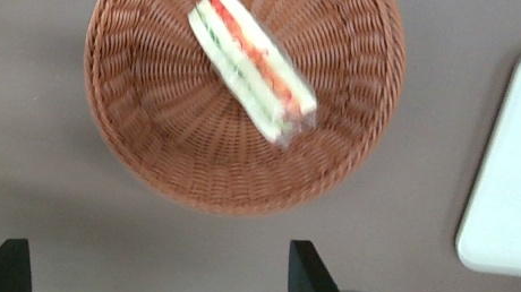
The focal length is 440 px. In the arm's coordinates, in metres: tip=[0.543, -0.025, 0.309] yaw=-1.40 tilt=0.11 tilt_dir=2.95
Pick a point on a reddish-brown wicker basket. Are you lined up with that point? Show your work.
Reddish-brown wicker basket: pixel (126, 123)
Going straight down, the gripper lands at: (193, 79)
Offset right in the picture ~ -0.067 m
Offset up in the picture ~ -0.041 m
Picture right, in the arm's axes = (cos(yaw), sin(yaw)) = (cos(-1.40), sin(-1.40)) = (0.170, -0.985)
Picture up, in the arm's axes = (-sin(yaw), cos(yaw)) = (0.985, 0.170)
Move = offset right * picture right + offset up * picture up = -0.067 * (0.170, -0.985) + (-0.041) * (0.985, 0.170) = (-0.052, 0.059) m
New position = tip + move = (0.543, -0.025) + (-0.052, 0.059) = (0.491, 0.034) m
Distance to move = sqrt((-0.052)**2 + 0.059**2) = 0.079 m
Lined up (within 0.02 m)? 0.079 >= 0.02, so no
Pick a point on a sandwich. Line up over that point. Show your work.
Sandwich: pixel (252, 62)
Going straight down, the gripper lands at: (193, 79)
Offset right in the picture ~ 0.052 m
Offset up in the picture ~ 0.032 m
Picture right, in the arm's axes = (cos(yaw), sin(yaw)) = (cos(-1.40), sin(-1.40)) = (0.170, -0.985)
Picture up, in the arm's axes = (-sin(yaw), cos(yaw)) = (0.985, 0.170)
Move = offset right * picture right + offset up * picture up = 0.052 * (0.170, -0.985) + 0.032 * (0.985, 0.170) = (0.040, -0.046) m
New position = tip + move = (0.543, -0.025) + (0.040, -0.046) = (0.583, -0.071) m
Distance to move = sqrt(0.040**2 + (-0.046)**2) = 0.061 m
Lined up to begin with (within 0.02 m)? 0.061 >= 0.02, so no
